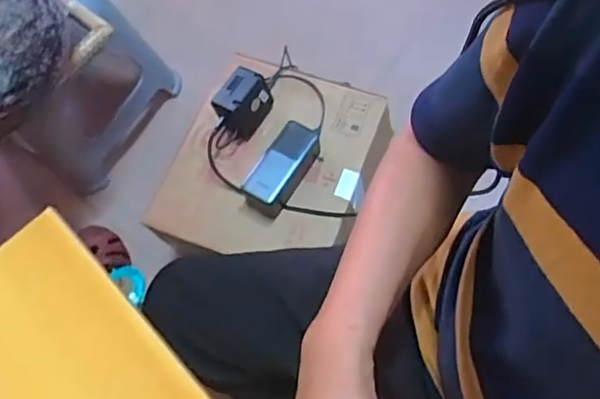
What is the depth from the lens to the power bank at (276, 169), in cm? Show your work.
Edge pixels: (318, 128), (259, 212)
True size across the line of sight: about 14.6 cm
Size in pixels = sqrt((318 - 259)^2 + (212 - 128)^2) = 103 px
Focal length: about 580 px
Depth = focal length * true size / size in pixels = 580 * 14.6 / 103 = 82.2 cm
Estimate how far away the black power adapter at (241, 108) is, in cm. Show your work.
Edge pixels: (260, 74), (217, 130)
True size across the line of sight: about 10.7 cm
Size in pixels = sqrt((260 - 217)^2 + (130 - 74)^2) = 71 px
Depth = focal length * true size / size in pixels = 580 * 10.7 / 71 = 87.4 cm
